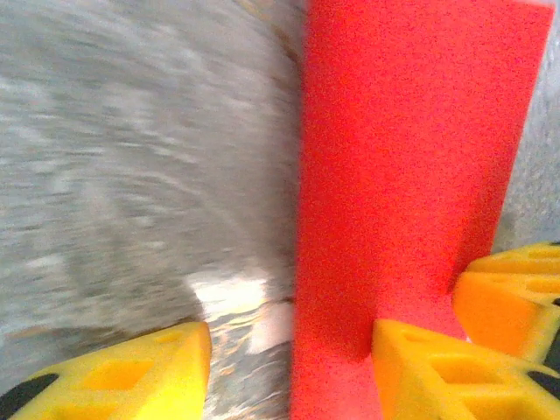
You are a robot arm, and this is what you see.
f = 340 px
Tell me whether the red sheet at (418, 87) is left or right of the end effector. right
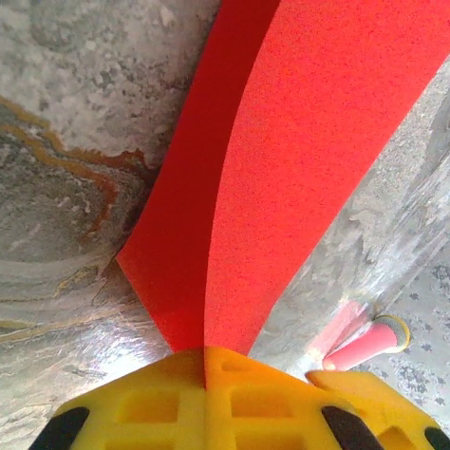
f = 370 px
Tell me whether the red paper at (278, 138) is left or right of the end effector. right
